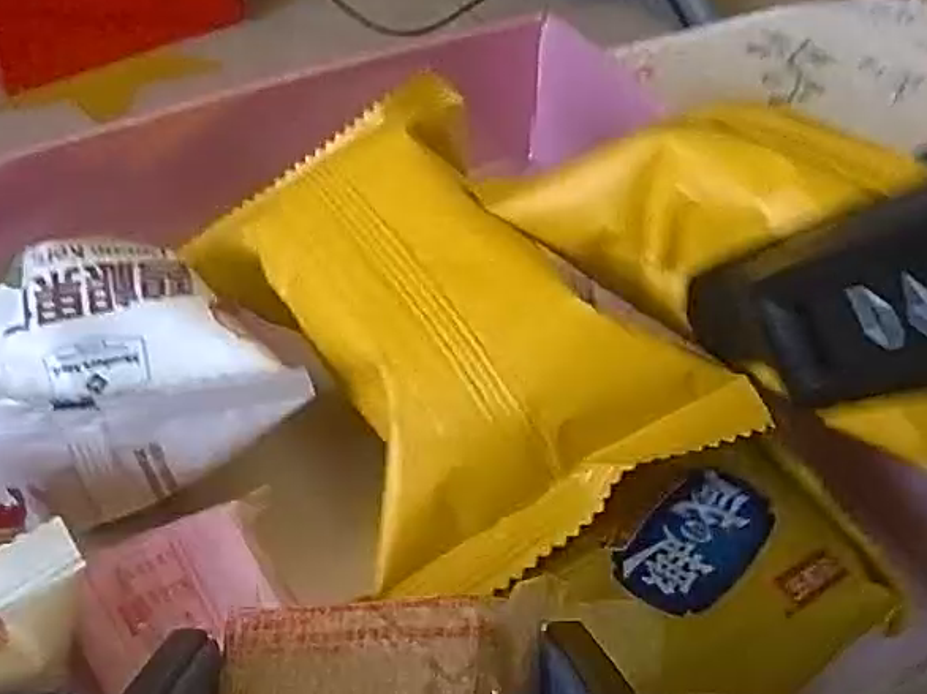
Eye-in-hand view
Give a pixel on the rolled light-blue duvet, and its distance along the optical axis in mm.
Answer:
Not in view
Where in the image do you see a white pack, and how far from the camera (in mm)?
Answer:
x=100, y=367, 210 millimeters
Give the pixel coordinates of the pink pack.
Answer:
x=168, y=590
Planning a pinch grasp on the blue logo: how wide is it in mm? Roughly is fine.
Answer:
20
